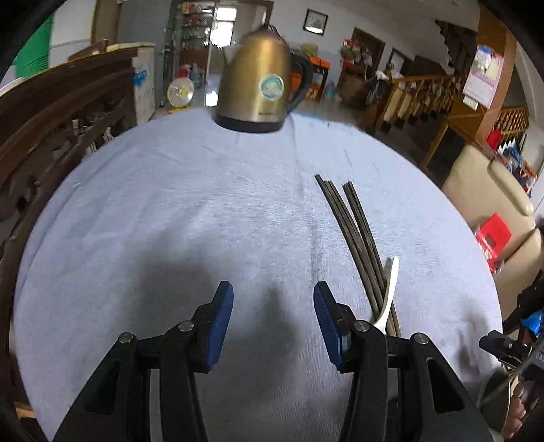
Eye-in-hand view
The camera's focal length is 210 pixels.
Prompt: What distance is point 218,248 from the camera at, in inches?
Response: 9.7 in

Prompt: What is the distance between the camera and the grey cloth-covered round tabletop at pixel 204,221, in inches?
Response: 10.5 in

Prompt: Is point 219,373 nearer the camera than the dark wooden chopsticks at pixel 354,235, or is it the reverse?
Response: Point 219,373

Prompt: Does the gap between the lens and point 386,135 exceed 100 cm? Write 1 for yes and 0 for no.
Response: 1

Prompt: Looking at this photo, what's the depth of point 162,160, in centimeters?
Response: 34.1 cm

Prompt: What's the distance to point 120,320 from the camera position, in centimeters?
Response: 16.3 cm

